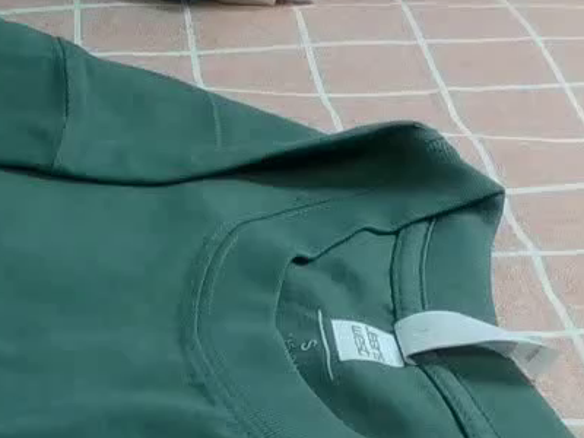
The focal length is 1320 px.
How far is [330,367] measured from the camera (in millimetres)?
376

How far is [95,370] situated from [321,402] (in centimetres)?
6.3

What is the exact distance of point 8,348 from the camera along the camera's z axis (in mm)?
370

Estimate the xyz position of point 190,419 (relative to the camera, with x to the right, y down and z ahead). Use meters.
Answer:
(-0.027, 0.053, 0.349)

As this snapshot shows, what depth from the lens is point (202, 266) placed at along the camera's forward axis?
412mm

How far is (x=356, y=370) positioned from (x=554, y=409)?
5.4 cm

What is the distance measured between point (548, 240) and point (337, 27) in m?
0.17

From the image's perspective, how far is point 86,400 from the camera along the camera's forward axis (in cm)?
35.3

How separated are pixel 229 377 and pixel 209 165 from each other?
10.3 cm

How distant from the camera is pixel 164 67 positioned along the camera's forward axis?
0.53 metres

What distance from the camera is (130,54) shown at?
54.2 centimetres

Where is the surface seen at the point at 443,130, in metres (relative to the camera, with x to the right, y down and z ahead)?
(0.056, -0.033, 0.505)

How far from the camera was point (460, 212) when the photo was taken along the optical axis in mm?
443

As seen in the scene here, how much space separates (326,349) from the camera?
0.38 metres

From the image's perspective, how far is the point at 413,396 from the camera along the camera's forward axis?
366mm

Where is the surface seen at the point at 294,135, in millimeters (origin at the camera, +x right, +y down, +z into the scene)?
(1, -29, 468)
